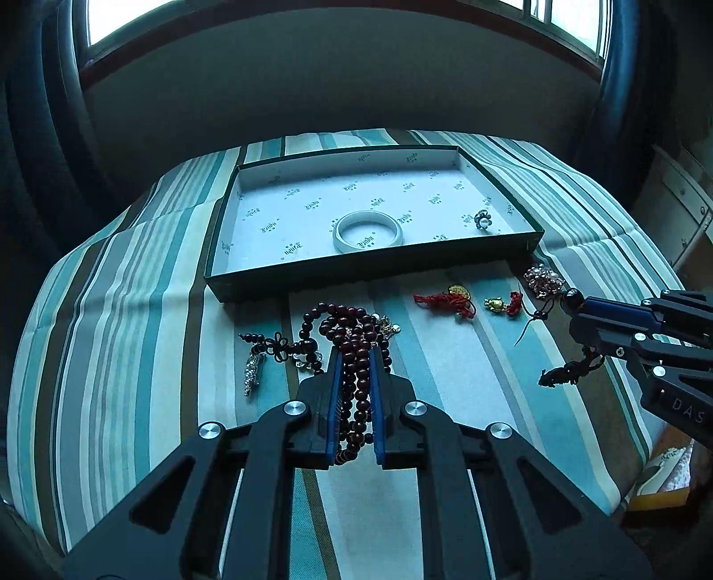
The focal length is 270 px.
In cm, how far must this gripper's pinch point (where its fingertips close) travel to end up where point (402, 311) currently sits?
9.7

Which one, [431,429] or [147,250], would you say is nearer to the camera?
[431,429]

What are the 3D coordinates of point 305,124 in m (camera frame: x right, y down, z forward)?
(-0.147, -0.473, 0.678)

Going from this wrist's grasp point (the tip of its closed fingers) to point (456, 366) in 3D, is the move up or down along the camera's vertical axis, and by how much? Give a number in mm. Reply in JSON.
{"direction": "down", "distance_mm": 22}

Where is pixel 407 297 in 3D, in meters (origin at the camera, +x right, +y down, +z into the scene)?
(0.043, 0.007, 0.227)

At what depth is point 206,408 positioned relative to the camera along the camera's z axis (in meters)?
0.17

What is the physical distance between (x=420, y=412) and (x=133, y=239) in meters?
0.41

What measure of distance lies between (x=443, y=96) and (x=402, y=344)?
0.83m

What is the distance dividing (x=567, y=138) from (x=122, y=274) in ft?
4.99

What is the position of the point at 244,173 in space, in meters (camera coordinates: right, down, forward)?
(-0.152, -0.158, 0.329)

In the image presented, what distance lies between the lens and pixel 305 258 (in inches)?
10.02

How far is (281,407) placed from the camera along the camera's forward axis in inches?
3.07

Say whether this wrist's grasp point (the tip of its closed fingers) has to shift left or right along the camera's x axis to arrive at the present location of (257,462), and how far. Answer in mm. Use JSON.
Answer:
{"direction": "left", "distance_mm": 24}

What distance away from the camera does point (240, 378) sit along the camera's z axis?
0.18 metres

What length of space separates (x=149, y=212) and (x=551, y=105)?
4.369 feet

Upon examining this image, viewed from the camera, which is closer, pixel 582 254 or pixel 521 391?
pixel 521 391

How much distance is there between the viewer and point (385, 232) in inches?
10.91

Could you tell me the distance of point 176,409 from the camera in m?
0.16

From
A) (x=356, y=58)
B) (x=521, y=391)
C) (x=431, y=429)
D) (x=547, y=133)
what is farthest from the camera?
(x=547, y=133)

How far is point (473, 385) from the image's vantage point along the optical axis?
17.8 cm

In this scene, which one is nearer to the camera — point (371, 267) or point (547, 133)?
point (371, 267)

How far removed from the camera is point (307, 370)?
188 mm

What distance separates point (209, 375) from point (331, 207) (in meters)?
0.22

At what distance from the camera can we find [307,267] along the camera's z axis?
0.21m

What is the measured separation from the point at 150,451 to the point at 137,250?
0.26 m

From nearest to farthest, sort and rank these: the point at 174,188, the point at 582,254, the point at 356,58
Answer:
the point at 582,254, the point at 174,188, the point at 356,58

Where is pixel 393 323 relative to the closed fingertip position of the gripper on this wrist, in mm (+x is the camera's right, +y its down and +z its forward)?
(29, -8, 82)
